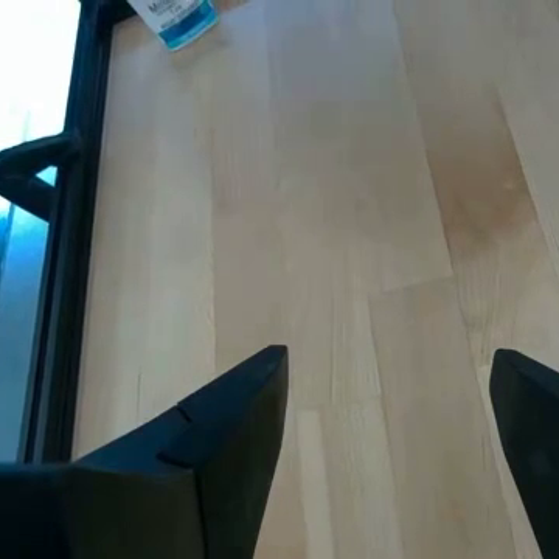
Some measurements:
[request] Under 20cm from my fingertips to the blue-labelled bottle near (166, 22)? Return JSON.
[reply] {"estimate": false}
